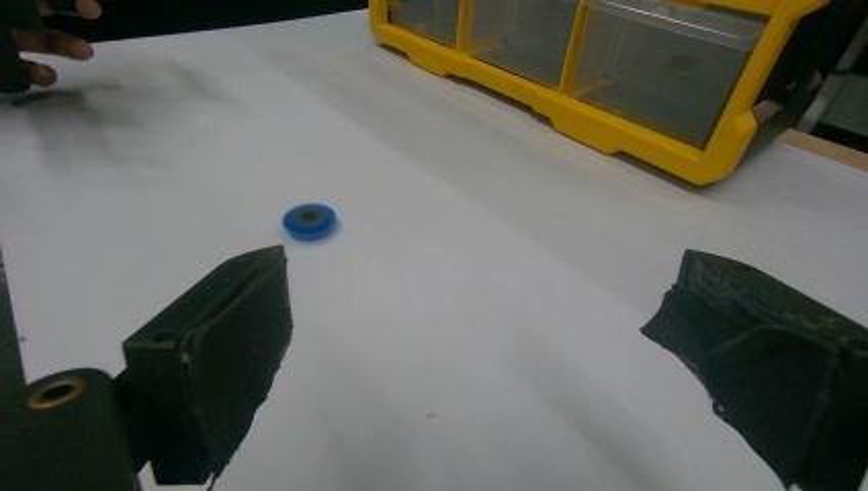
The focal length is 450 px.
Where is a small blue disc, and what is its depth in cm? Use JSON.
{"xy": [312, 219], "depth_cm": 24.6}
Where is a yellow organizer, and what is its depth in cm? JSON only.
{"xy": [643, 72], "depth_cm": 30.1}
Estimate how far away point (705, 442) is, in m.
0.165
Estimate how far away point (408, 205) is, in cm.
27.3
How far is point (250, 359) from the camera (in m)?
0.075
